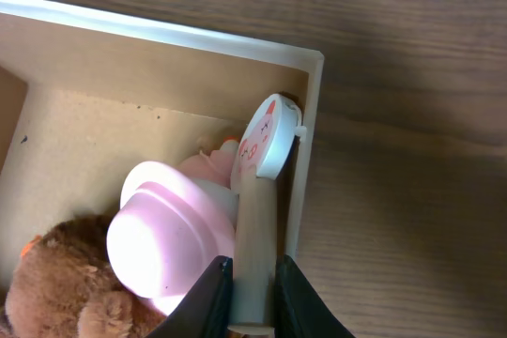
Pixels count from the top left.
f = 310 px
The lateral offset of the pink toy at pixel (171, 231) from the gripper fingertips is three centimetres to the left.
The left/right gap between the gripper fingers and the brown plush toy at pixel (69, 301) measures eight centimetres to the left.
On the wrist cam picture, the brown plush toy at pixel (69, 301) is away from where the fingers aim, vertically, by three centimetres down.
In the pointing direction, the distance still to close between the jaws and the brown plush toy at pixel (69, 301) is two centimetres.
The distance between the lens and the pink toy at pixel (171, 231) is eleven centimetres.
